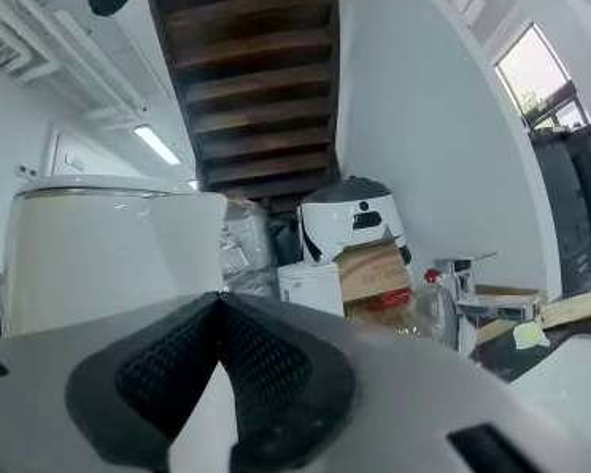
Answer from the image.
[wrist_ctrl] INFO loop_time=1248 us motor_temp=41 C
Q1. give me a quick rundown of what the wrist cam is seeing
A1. It's looking at a cluttered storage spot beneath wooden stairs, with white walls and pipes along the ceiling. There's a big white rounded object on the left, and a cardboard box, plastic-wrapped stuff and a white and black machine piled in the middle. A chrome tap sits to the right, and the dark gripper fills the bottom of the frame.

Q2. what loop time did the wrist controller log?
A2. 1248 us

Q3. Checking: how far is point 21,30 from my camera right now? (in metres) Number only.
A3. 0.50

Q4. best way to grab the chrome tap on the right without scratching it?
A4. Soft pads, light grip on the body

Q5. Is the staircase at 258,51 less than 0.6m from the camera? Write 1 for yes and 0 for no.
A5. 0

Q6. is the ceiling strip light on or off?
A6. The strip light is on.

